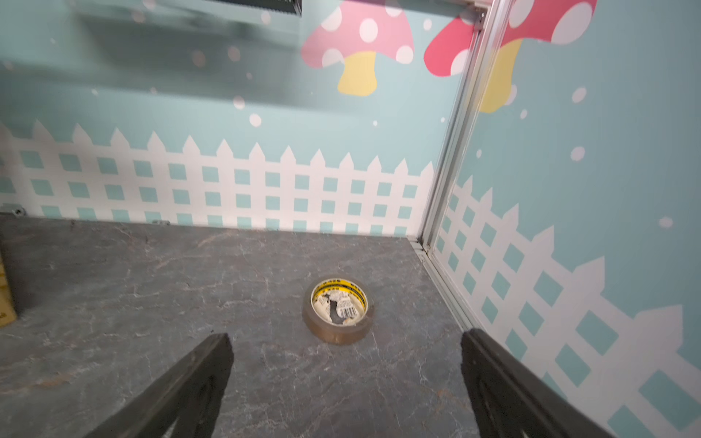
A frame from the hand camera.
1. What is the depth gap between the gripper fingertips and the tape roll seen at (347, 332), along the approach direction only? No need to be exact. Reply in plain English.
15 cm in the pointing direction.
